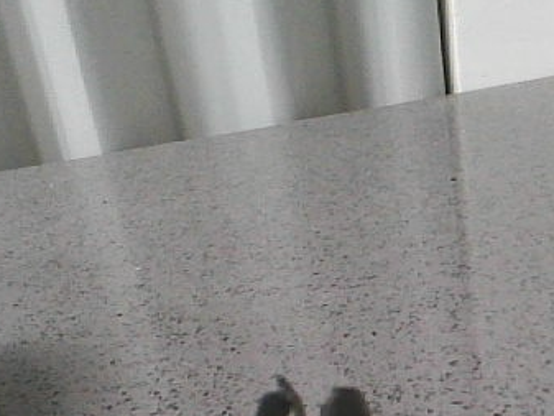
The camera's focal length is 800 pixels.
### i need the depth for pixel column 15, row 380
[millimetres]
341mm

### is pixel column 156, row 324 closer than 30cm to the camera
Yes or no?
no

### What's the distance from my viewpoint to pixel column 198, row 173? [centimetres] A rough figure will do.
58cm

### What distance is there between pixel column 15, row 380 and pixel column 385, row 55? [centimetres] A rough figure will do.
42cm

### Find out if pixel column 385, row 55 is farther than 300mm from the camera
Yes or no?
yes

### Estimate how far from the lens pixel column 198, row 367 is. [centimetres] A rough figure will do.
33cm

